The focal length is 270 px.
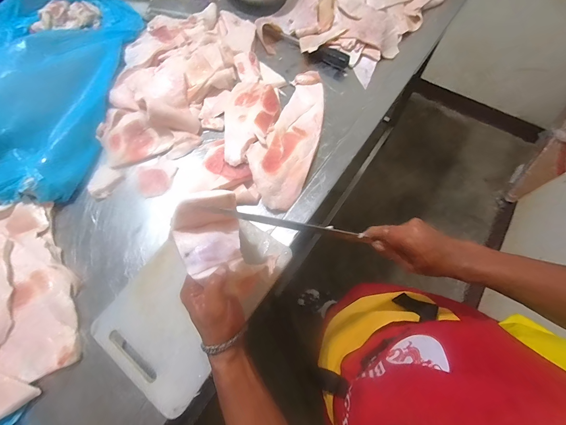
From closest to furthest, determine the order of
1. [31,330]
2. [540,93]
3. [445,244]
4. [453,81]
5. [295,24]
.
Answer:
[445,244]
[31,330]
[295,24]
[540,93]
[453,81]

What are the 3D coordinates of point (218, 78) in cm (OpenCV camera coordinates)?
(-16.4, -33.8, 68.3)

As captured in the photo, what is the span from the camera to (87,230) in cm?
59.5

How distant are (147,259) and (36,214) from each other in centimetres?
25.8

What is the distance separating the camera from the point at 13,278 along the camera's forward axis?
1.676 feet

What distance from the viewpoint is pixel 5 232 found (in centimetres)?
55.7

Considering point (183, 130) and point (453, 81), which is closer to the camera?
point (183, 130)

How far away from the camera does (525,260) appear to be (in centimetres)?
36.1

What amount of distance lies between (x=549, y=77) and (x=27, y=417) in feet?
7.137

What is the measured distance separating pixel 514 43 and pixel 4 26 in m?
1.966

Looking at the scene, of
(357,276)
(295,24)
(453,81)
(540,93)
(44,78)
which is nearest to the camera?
(44,78)

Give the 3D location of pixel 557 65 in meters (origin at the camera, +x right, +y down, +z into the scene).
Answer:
(1.277, -0.683, 1.253)

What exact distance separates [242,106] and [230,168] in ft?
0.582

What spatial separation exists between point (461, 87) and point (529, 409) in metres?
1.843

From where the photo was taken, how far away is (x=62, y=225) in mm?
591

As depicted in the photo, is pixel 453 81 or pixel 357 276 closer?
pixel 357 276

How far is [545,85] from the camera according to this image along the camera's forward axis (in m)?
1.343

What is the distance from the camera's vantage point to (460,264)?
0.369 m

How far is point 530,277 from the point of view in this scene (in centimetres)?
34.4

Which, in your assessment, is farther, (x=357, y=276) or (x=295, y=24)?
(x=357, y=276)

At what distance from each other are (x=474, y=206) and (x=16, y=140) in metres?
1.836

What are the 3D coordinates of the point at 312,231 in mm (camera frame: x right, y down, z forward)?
(135, 85, 1216)

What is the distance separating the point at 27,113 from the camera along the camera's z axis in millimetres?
558
